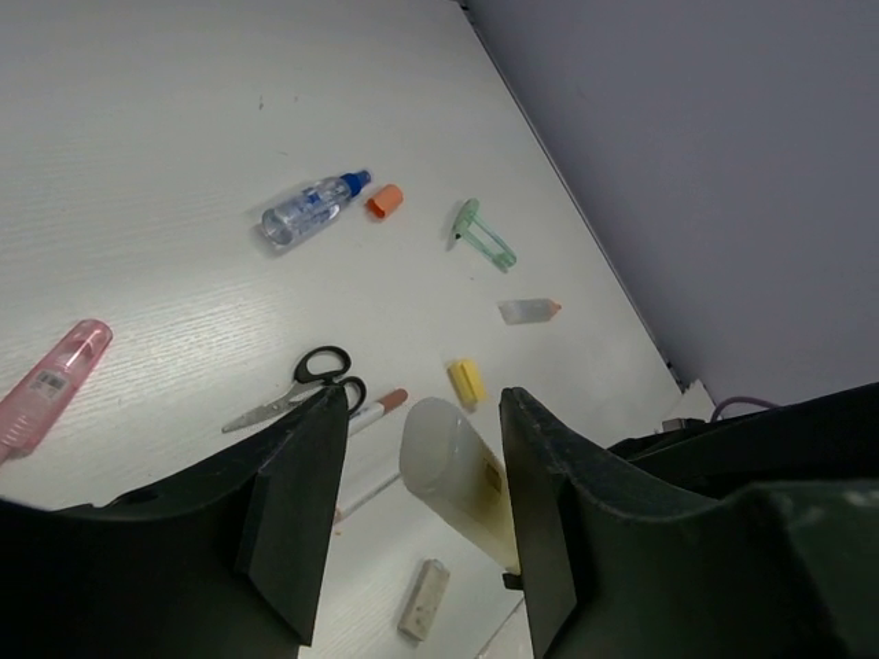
Would choosing the yellow eraser @ <464, 376> be an error if the request was for whichever of the yellow eraser @ <464, 376> and the pink marker @ <32, 408> is further right in the image? -> No
Pushing the pink marker @ <32, 408> leftward: does that bring it nearer the image centre? -> No
Would the pink marker @ <32, 408> need a longer hook than the yellow eraser @ <464, 376> to pull it in to the camera? -> No
With only the camera's flash as light, would the pink marker @ <32, 408> receive less flash light than the yellow eraser @ <464, 376>? -> No
